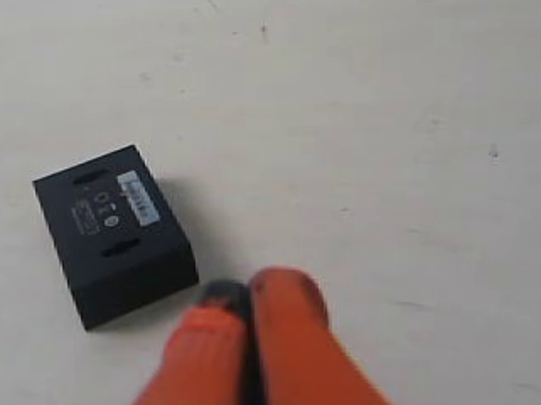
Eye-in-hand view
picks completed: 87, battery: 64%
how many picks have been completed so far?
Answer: 87 picks
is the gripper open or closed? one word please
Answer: closed
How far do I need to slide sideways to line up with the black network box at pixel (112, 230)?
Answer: About 5.7 cm left, I think.
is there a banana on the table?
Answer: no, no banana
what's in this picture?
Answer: a pair of orange gripper fingers is over a pale, lightly marked surface with a black box lying on it.
